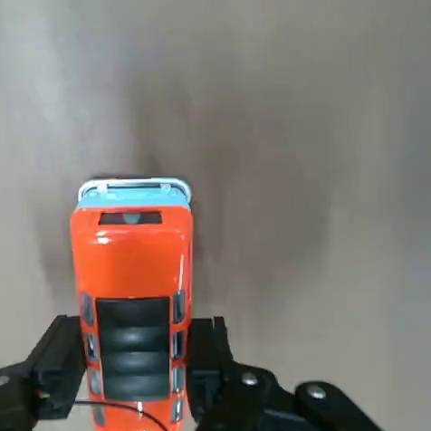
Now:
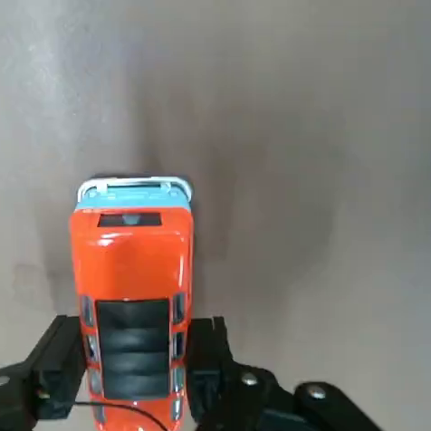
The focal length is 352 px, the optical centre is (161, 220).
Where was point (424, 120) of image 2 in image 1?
[421, 253]
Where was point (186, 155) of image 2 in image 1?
[219, 291]
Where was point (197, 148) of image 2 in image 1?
[228, 286]
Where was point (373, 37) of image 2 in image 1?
[374, 195]
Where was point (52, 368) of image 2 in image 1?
on the gripper
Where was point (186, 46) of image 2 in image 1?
[218, 211]
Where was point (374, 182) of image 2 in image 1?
[381, 302]
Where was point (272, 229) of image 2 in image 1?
[295, 342]
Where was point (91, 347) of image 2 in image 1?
moved
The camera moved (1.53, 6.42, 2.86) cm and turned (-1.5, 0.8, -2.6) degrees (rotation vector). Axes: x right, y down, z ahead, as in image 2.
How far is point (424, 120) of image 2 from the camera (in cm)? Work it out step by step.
In image 1: (421, 253)
Lens distortion: small
Without the rotation = (421, 253) rotated by (1.5, -0.8, 2.6) degrees = (411, 255)
Parallax in y = 255 - 120 = 135 px
Pixels from centre = 255 - 220 = 35 px
Depth = (focal length * move down - pixels from centre * move ahead) / parallax = (352 * 6.42 - 35 * 2.86) / 135 = (2259.84 - 100.1) / 135 = 2159.74 / 135 = 16.0 cm
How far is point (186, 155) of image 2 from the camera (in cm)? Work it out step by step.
In image 1: (219, 291)
Lens distortion: small
Without the rotation = (219, 291) rotated by (1.5, -0.8, 2.6) degrees = (211, 284)
Parallax in y = 284 - 155 = 129 px
Pixels from centre = 284 - 220 = 64 px
Depth = (focal length * move down - pixels from centre * move ahead) / parallax = (352 * 6.42 - 64 * 2.86) / 129 = (2259.84 - 183.04) / 129 = 2076.8 / 129 = 16.1 cm
